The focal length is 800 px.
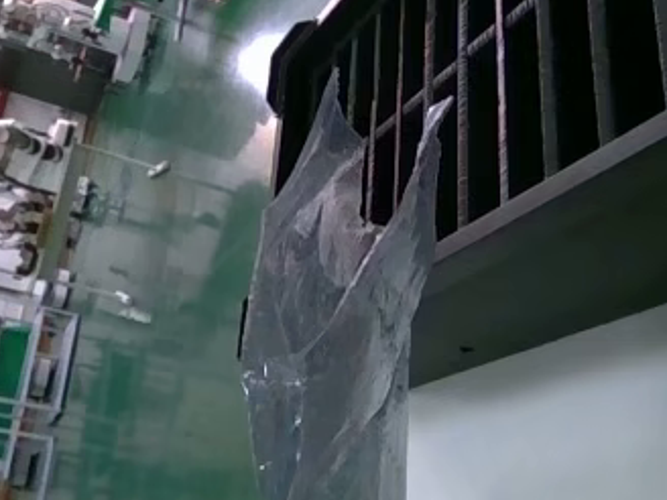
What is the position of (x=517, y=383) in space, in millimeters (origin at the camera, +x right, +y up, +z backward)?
(137, -100, -617)

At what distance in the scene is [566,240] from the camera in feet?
1.505

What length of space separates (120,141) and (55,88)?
1208 mm

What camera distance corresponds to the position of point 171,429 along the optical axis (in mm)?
3935

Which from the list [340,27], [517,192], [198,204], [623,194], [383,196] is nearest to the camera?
[623,194]

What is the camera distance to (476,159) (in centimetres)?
53.6

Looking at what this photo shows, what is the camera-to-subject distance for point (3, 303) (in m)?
6.899

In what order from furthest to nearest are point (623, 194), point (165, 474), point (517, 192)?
1. point (165, 474)
2. point (517, 192)
3. point (623, 194)

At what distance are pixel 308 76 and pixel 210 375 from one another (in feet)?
9.892

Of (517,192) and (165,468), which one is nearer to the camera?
(517,192)

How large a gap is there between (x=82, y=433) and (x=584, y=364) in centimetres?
578.5

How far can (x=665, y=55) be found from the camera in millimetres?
412

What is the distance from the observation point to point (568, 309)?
54.1cm

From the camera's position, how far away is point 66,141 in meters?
4.702

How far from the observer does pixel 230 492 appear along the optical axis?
3.097 metres

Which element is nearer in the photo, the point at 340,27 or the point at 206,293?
the point at 340,27

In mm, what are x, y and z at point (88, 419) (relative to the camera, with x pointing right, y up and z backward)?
(-1835, -1272, -5792)

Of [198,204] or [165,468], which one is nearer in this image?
[165,468]

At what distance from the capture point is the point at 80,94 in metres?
8.221

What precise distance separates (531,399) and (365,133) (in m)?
0.260

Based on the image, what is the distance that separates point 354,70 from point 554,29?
0.833 feet

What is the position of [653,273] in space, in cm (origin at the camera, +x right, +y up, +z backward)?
(18.6, -1.4, -48.9)

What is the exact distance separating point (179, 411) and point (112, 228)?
3229 millimetres
